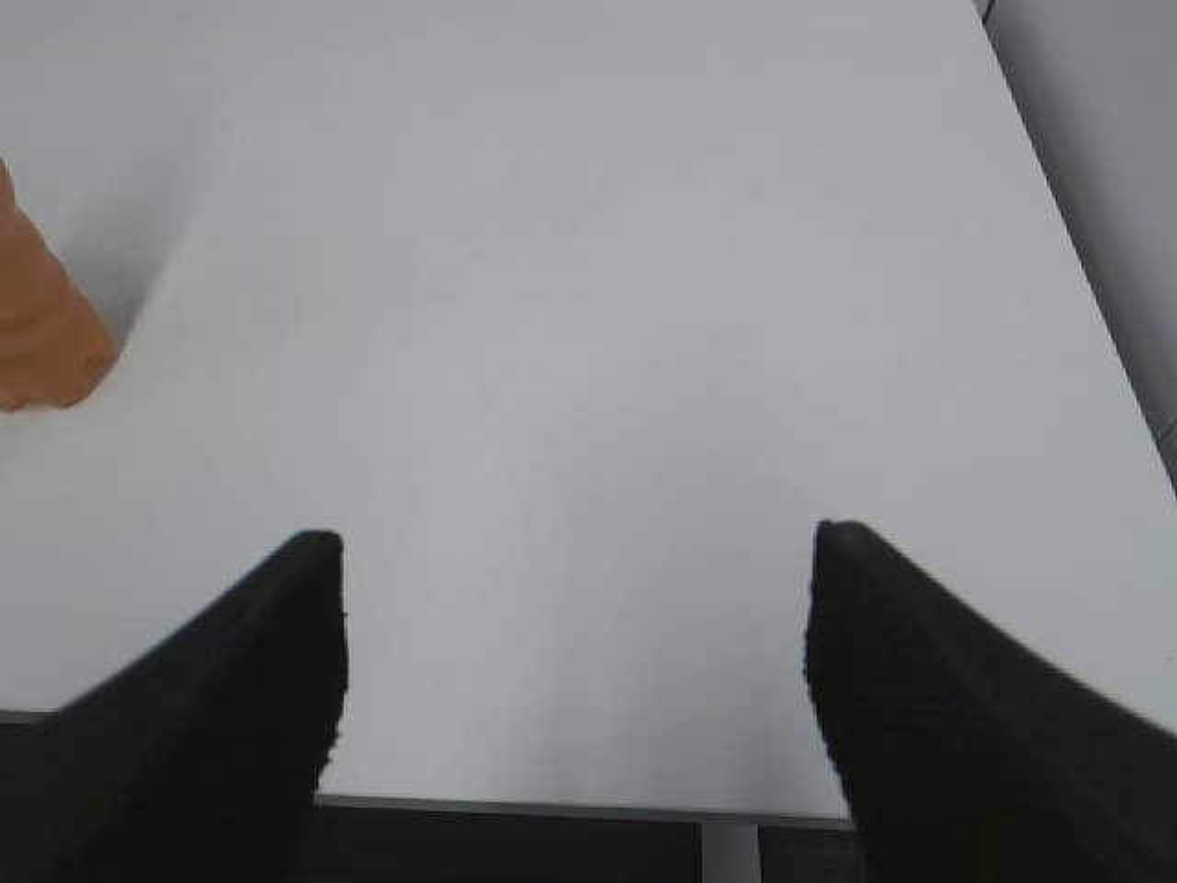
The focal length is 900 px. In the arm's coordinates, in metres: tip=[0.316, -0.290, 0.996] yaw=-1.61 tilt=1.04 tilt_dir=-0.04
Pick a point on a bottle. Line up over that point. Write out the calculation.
Bottle: pixel (56, 341)
Where the gripper would land: (566, 875)
Error right in the image: about -0.225 m
Error up in the image: about 0.212 m
Image right, in the arm's axes = (cos(yaw), sin(yaw)) = (cos(-1.61), sin(-1.61)) = (-0.039, -0.999)
Image up, in the arm's axes = (-sin(yaw), cos(yaw)) = (0.999, -0.039)
Move = error right * image right + error up * image up = -0.225 * (-0.039, -0.999) + 0.212 * (0.999, -0.039) = (0.221, 0.217) m
Target = tip + move = (0.316, -0.290) + (0.221, 0.217) = (0.537, -0.073) m
Length of the move = sqrt(0.221^2 + 0.217^2) = 0.310 m
Lined up before moving (within 0.02 m)? 0.310 >= 0.02, so no
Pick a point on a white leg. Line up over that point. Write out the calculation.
White leg: pixel (729, 845)
Where the gripper would land: (566, 875)
Error right in the image: about 0.060 m
Error up in the image: about 0.012 m
Image right, in the arm's axes = (cos(yaw), sin(yaw)) = (cos(-1.61), sin(-1.61)) = (-0.039, -0.999)
Image up, in the arm's axes = (-sin(yaw), cos(yaw)) = (0.999, -0.039)
Move = error right * image right + error up * image up = 0.060 * (-0.039, -0.999) + 0.012 * (0.999, -0.039) = (0.010, -0.060) m
Target = tip + move = (0.316, -0.290) + (0.010, -0.060) = (0.326, -0.350) m
Length of the move = sqrt(0.010^2 + (-0.060)^2) = 0.061 m
Lined up before moving (within 0.02 m)? 0.061 >= 0.02, so no
